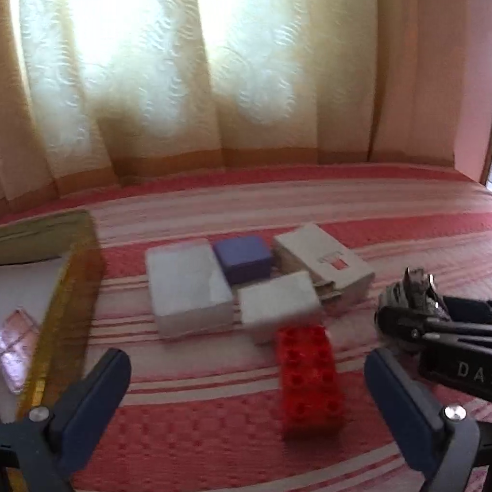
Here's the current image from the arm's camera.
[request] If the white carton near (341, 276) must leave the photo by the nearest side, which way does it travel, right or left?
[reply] right
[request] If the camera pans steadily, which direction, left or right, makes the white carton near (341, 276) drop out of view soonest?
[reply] left
